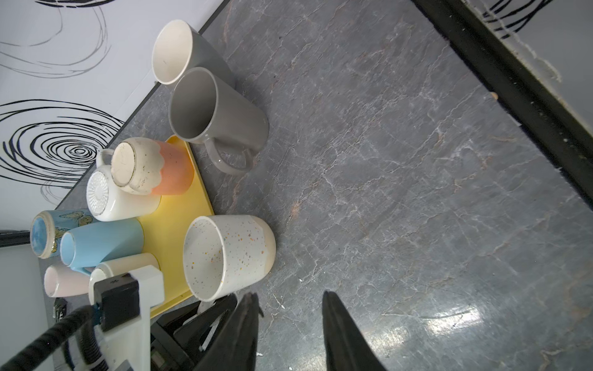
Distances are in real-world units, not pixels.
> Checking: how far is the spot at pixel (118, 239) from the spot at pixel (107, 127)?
296 mm.
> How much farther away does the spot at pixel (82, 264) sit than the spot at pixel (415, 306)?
132 mm.
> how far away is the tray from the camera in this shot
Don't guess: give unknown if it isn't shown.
406 mm.
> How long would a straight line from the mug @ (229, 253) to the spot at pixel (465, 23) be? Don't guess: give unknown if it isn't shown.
377 mm.
